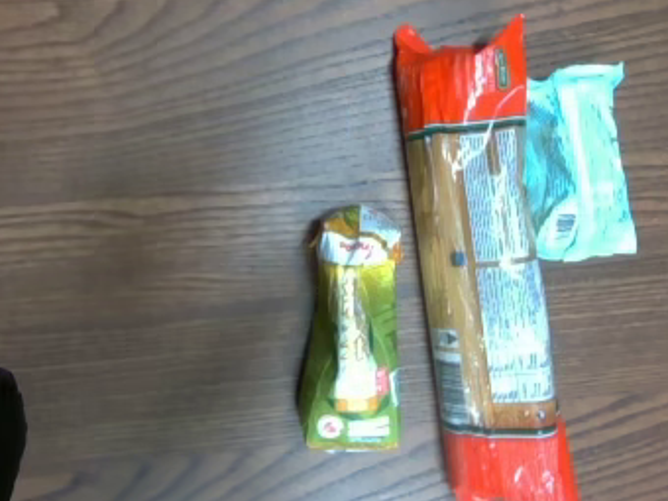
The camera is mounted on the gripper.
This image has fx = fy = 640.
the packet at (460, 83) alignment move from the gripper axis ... 7 centimetres to the right; 4 centimetres down
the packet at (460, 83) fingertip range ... 30 centimetres
